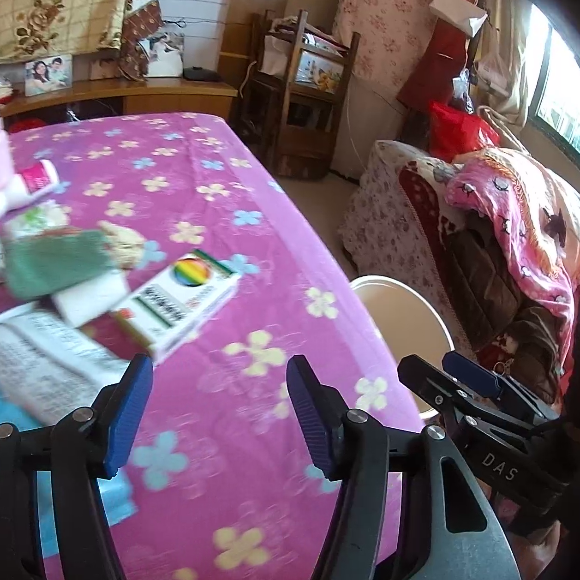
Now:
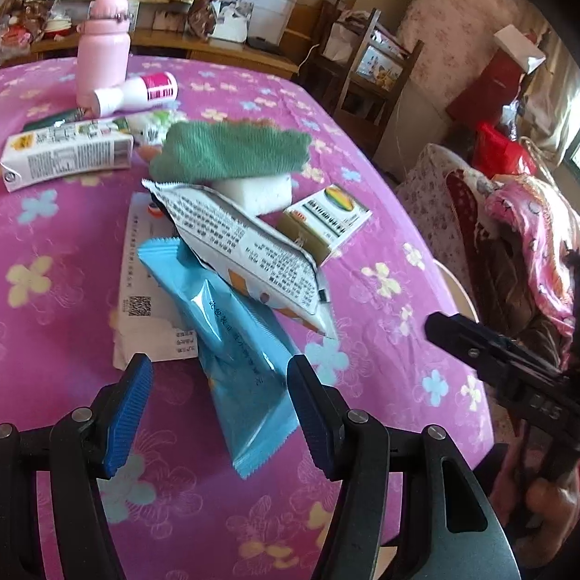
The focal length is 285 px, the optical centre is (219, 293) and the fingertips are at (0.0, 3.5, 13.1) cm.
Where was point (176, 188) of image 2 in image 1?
out of view
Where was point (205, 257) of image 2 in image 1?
[6, 392]
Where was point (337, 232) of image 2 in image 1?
[170, 321]
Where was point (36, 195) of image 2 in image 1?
out of view
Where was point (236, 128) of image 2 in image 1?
[42, 244]
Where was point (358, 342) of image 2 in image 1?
[204, 439]
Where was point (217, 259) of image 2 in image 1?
[13, 394]
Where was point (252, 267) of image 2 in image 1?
[34, 401]
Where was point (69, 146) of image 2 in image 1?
out of view
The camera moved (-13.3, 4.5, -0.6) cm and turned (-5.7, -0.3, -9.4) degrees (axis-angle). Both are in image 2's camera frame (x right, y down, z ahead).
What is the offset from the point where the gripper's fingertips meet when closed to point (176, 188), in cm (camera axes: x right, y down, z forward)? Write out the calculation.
Match in image 1: out of view, so can't triangulate
Estimated depth: about 15.3 cm
Right of the camera: about -2.4 cm
Down from the camera: about -5.9 cm
Offset = (right, down, depth) - fingertips = (-2.4, -5.9, 15.3) - (0.0, 3.5, 13.1) = (-2.4, -9.4, 2.2) cm
Between the fingers? no
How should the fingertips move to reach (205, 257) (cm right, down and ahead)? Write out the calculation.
Match in image 1: (6, 392)
Lens distortion: too large to triangulate
Estimated depth: about 14.3 cm
Right of the camera = (x - centre x) * depth / focal length = (205 - 219) * 14.3 / 285 = -0.7 cm
Down from the camera = (y - centre y) * depth / focal length = (257 - 293) * 14.3 / 285 = -1.8 cm
Offset = (right, down, depth) - fingertips = (-0.7, -1.8, 14.3) - (0.0, 3.5, 13.1) = (-0.7, -5.3, 1.2) cm
Between the fingers? no
